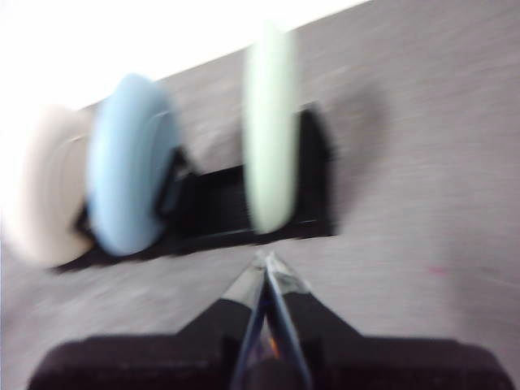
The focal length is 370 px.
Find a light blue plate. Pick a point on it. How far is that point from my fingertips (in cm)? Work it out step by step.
Where the fingertips would meet: at (266, 264), depth ≈ 13.4 cm
Light blue plate: at (134, 141), depth ≈ 33.1 cm
Ahead = object depth − fingertip depth = 33.1 − 13.4 = 19.7 cm
Right of the fingertips ≈ -11.9 cm
Down from the fingertips ≈ -7.3 cm
Straight-line distance = √(ahead² + right² + down²) = √(19.7² + (-11.9)² + (-7.3)²) = 24.1 cm
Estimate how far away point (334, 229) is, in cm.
35.9
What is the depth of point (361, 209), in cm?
37.1
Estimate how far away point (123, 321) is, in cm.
40.7
